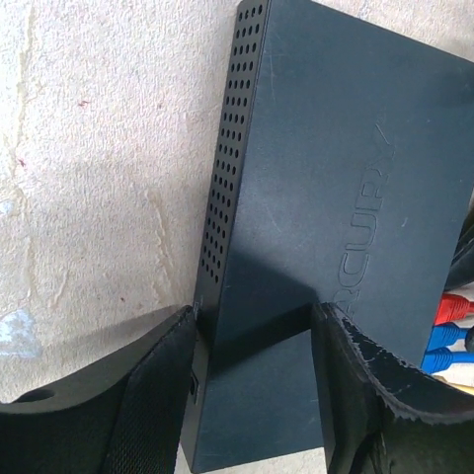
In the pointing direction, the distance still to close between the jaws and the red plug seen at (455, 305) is 0.031 m.
